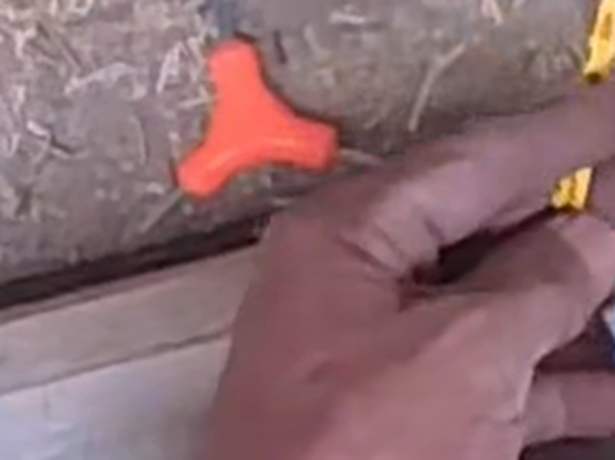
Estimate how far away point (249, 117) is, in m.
0.646
